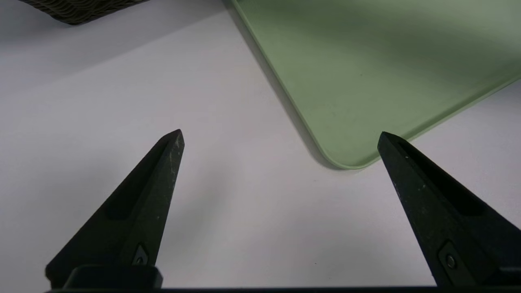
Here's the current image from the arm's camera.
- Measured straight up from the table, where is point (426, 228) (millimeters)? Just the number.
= 168
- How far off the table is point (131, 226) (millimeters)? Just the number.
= 179
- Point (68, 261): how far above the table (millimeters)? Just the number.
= 186
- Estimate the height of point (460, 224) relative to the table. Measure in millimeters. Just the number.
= 185
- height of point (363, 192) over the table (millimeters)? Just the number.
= 0
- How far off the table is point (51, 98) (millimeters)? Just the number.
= 0
